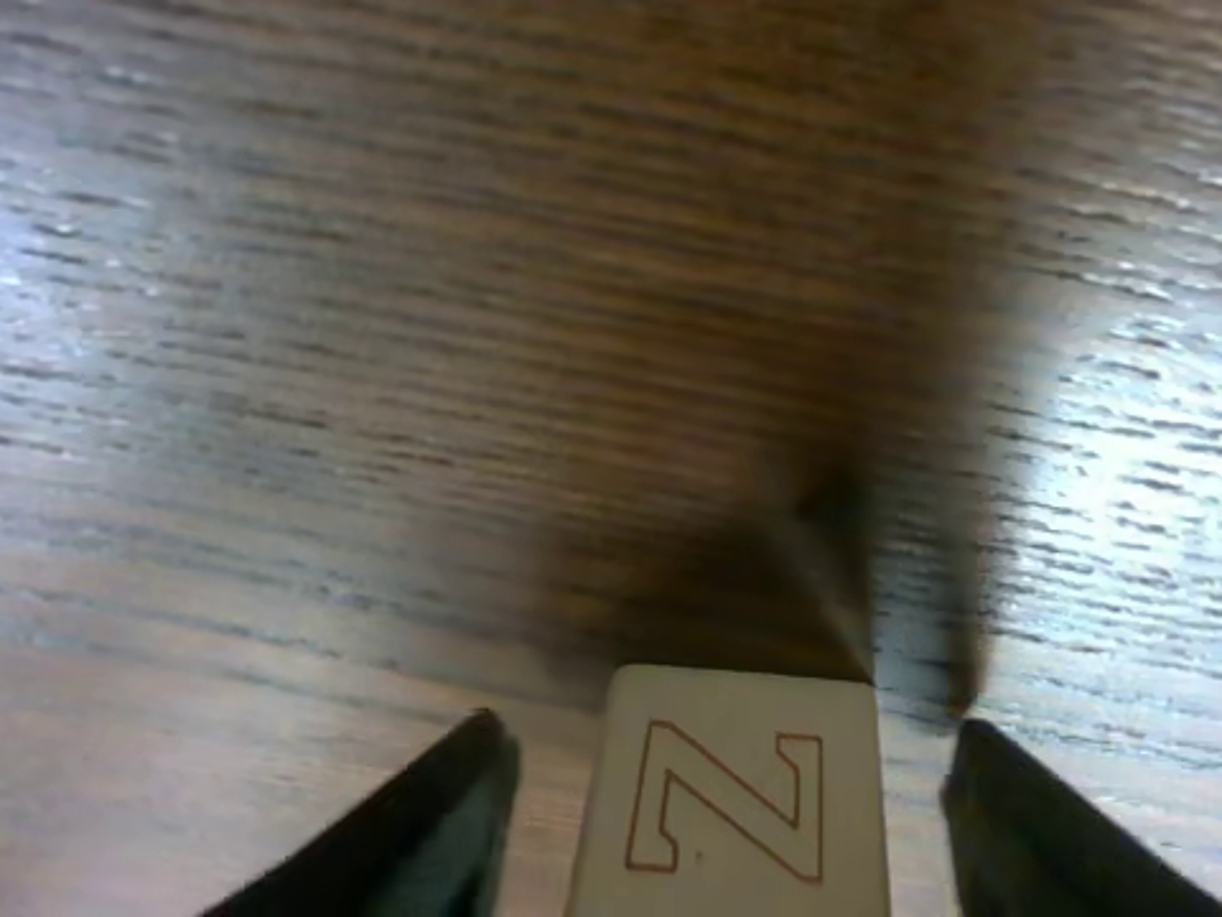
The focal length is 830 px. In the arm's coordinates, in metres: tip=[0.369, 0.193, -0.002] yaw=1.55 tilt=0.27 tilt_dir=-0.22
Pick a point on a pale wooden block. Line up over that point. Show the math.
Pale wooden block: at (734, 813)
Where the gripper would land: (727, 714)
Gap right in the image: about 0.002 m
Gap up in the image: about 0.011 m, ignoring height (the point only appears below the landing spot because of the viewpoint)
Image right, in the arm's axes = (cos(yaw), sin(yaw)) = (cos(1.55), sin(1.55)) = (0.021, 1.000)
Image up, in the arm's axes = (-sin(yaw), cos(yaw)) = (-1.000, 0.021)
Move = gap right * image right + gap up * image up = 0.002 * (0.021, 1.000) + 0.011 * (-1.000, 0.021) = (-0.011, 0.002) m
Target = tip + move = (0.369, 0.193) + (-0.011, 0.002) = (0.358, 0.195) m
Distance to move = sqrt((-0.011)^2 + 0.002^2) = 0.011 m
Lined up before moving (within 0.02 m)? 0.011 < 0.02, so yes
